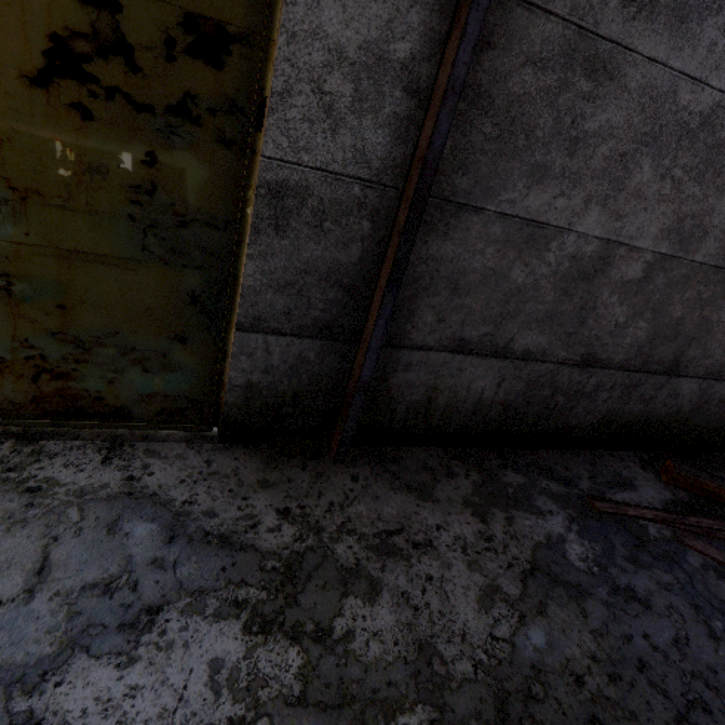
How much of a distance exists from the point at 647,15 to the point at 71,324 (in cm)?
474

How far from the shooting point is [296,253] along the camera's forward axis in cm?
353

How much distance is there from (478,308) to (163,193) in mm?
2668

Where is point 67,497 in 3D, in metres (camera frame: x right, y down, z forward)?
(-2.09, 0.95, 3.57)

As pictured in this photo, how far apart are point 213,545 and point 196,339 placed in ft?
5.23

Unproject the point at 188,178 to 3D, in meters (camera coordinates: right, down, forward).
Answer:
(-1.19, -1.28, 3.28)

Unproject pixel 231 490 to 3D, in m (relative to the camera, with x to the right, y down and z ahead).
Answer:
(-1.05, 1.02, 3.96)

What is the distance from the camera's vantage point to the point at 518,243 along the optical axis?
3.91 metres

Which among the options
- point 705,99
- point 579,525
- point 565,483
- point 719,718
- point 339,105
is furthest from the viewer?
point 565,483

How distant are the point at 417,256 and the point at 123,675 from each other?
3.26 m

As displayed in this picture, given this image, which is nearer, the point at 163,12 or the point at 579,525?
the point at 163,12

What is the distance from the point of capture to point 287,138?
121 inches

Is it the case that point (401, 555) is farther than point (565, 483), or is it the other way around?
point (565, 483)

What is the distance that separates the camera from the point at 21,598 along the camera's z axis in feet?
9.69

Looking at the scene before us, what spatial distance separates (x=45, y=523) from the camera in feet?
11.1

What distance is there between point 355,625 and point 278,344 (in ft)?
6.96

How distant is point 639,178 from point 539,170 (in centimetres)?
99

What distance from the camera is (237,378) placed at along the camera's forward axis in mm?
4024

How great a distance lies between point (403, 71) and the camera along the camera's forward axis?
300cm

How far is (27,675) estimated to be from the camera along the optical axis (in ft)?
8.71

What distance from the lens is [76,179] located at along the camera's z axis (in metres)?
3.15

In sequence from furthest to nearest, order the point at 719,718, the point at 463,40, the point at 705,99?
the point at 705,99 > the point at 719,718 > the point at 463,40

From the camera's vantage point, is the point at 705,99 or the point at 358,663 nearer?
the point at 358,663
